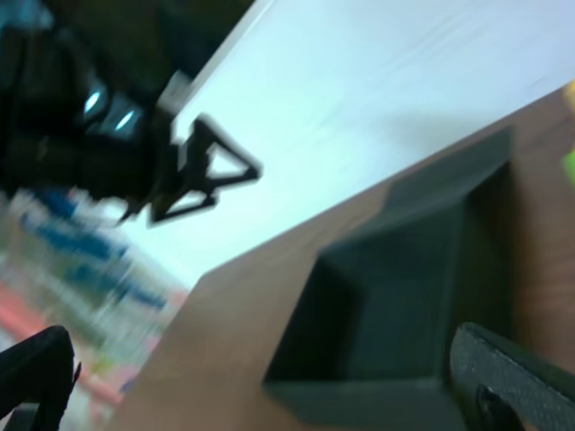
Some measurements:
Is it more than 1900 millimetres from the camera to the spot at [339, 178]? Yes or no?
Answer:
no
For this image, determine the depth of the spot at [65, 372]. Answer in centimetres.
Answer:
8.9 centimetres
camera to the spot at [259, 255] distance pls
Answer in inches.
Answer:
35.7 inches
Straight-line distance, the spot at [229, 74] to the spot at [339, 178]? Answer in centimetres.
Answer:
29.5 centimetres
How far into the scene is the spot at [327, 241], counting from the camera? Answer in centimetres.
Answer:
70.1 centimetres
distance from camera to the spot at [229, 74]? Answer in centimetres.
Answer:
73.2 centimetres
